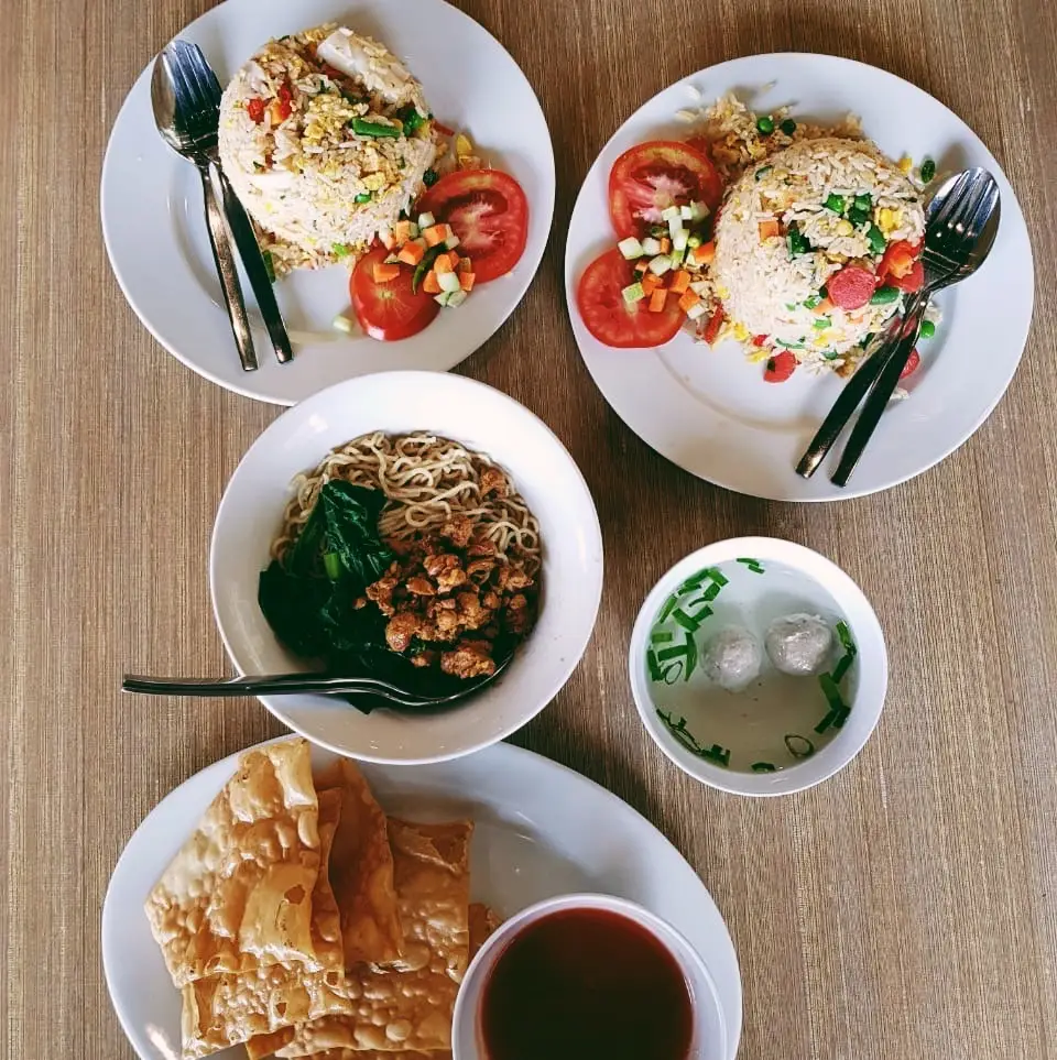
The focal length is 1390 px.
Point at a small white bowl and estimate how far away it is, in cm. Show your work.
Location: (473, 432)
Edges: (255, 441), (569, 673)
Apparent size = √((569 - 255)² + (673 - 441)²) = 390 px
Actual size ≈ 20.0 cm
Depth = focal length · actual size / apparent size = 1390 · 20.0 / 390 = 71.3 cm
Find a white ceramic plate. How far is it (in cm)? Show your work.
Location: (789, 414)
Edges: (733, 487), (908, 84)
Apparent size = √((908 - 733)² + (487 - 84)²) = 439 px
Actual size ≈ 24.8 cm
Depth = focal length · actual size / apparent size = 1390 · 24.8 / 439 = 78.5 cm
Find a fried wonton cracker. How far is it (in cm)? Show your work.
Location: (246, 873)
Edges: (182, 985), (301, 741)
Apparent size = √((301 - 182)² + (985 - 741)²) = 271 px
Actual size ≈ 14.4 cm
Depth = focal length · actual size / apparent size = 1390 · 14.4 / 271 = 73.9 cm
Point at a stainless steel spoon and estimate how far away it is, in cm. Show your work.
Location: (197, 154)
Edges: (164, 48), (253, 369)
Apparent size = √((253 - 164)² + (369 - 48)²) = 333 px
Actual size ≈ 18.8 cm
Depth = focal length · actual size / apparent size = 1390 · 18.8 / 333 = 78.5 cm
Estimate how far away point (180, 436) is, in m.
0.824
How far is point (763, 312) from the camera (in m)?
0.768
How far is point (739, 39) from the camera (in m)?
0.832
